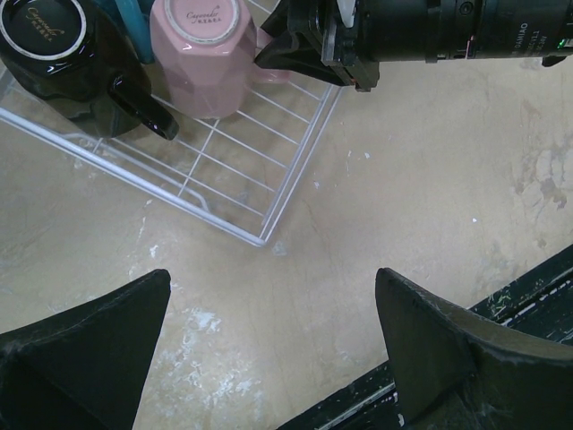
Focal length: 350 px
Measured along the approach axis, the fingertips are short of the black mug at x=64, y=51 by 134mm.
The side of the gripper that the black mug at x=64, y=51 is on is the left.
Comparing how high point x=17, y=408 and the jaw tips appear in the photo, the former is lower.
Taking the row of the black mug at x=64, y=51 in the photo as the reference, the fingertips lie below it.
